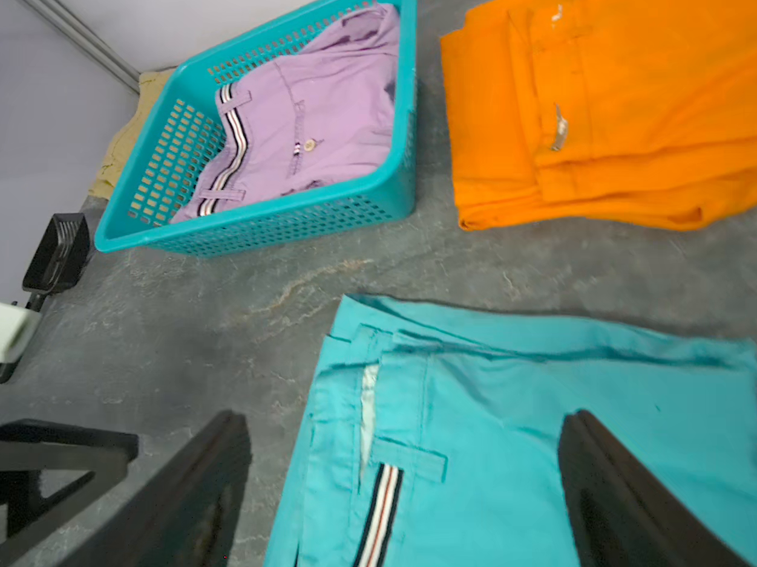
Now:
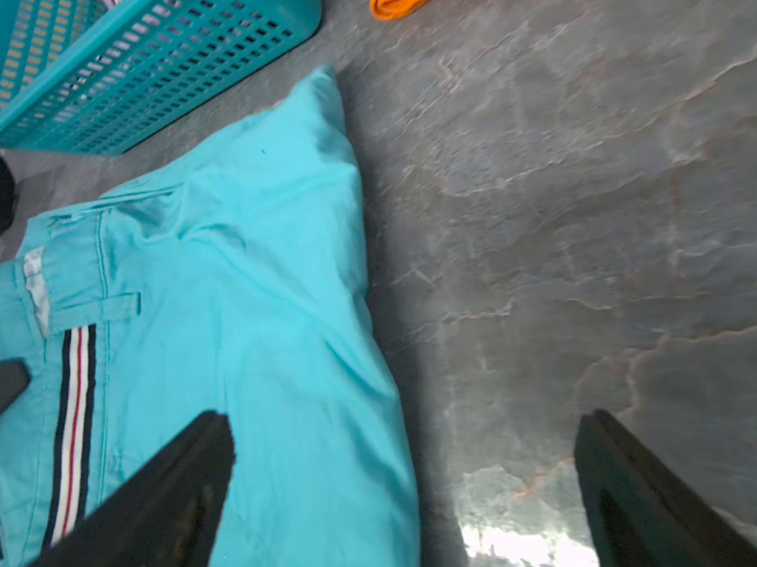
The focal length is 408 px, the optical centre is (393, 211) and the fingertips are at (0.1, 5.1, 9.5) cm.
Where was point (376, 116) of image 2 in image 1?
[451, 299]
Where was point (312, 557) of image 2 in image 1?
out of view
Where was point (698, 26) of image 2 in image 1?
[684, 310]
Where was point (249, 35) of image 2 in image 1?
[362, 214]
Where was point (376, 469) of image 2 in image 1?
out of view
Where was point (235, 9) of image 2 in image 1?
[364, 203]
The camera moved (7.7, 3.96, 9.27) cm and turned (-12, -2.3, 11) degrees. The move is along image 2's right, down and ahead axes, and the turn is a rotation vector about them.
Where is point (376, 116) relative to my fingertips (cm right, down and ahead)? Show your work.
In image 1: (451, 299)
Lens distortion: small
Corrected for the turn = (451, 299) rotated by (12, 2.3, -11) degrees = (474, 199)
Parallax in x = 474 - 376 = 98 px
Pixels from centre = 474 - 393 = 81 px
Depth = (focal length × move right - pixels from centre × move ahead) / parallax = (408 × 7.7 - 81 × 9.27) / 98 = (3141.6 - 750.87) / 98 = 2390.73 / 98 = 24.4 cm
Right of the camera ≈ -1.1 cm
Down from the camera ≈ -5.3 cm
From the fingertips = (right, down, depth) - fingertips = (-1.1, -5.3, 24.4) - (0.1, 5.1, 9.5) = (-1.2, -10.4, 14.9) cm
Between the fingers? no
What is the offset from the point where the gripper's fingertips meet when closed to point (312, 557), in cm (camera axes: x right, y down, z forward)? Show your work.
In image 1: out of view, so can't triangulate
Depth by eye ≈ 17.0 cm
Right of the camera ≈ -3.4 cm
Down from the camera ≈ 13.5 cm
From the fingertips = (right, down, depth) - fingertips = (-3.4, 13.5, 17.0) - (0.1, 5.1, 9.5) = (-3.5, 8.4, 7.5) cm
Between the fingers? no
